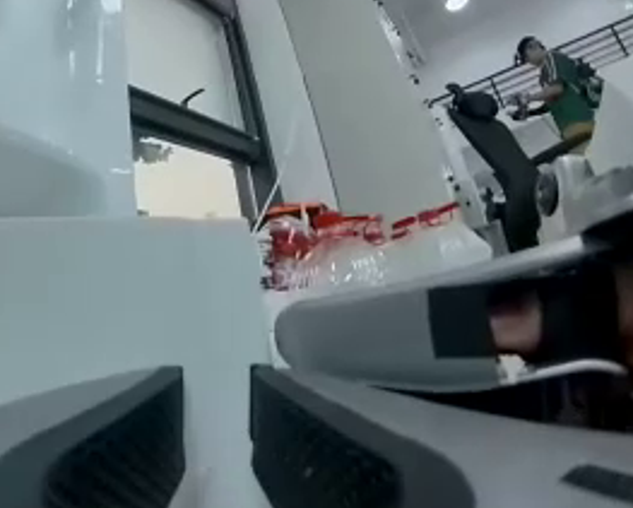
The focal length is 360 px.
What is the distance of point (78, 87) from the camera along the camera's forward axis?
0.204m

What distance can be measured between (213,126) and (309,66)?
548 millimetres

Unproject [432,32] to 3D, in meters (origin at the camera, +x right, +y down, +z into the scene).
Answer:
(2.309, -3.895, 6.019)

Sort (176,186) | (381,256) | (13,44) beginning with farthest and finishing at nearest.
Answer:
(176,186), (381,256), (13,44)

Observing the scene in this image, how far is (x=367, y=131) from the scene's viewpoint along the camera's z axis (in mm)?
1425

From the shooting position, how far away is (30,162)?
0.426ft

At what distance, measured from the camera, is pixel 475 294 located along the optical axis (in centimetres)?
9.7

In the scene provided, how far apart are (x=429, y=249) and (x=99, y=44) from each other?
35.38 inches

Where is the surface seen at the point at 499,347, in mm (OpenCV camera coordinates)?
(48, 25, 97)

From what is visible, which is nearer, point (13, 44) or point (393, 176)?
point (13, 44)

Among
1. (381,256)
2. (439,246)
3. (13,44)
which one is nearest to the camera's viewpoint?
(13,44)

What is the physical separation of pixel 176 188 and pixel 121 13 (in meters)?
1.116

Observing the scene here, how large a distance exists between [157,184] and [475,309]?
128.1cm

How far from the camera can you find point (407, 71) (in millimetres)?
1426

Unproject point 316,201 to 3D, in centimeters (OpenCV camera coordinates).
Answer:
(0.4, -21.5, 149.8)

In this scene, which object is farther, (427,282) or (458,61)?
(458,61)

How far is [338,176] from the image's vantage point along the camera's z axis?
147.4 centimetres

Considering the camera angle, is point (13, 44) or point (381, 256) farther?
point (381, 256)

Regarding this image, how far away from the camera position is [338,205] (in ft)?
4.827

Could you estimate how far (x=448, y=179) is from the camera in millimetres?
1339

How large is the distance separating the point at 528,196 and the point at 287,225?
3.017 feet

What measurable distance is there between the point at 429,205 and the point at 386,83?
0.518 m

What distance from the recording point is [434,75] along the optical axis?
6.823 meters
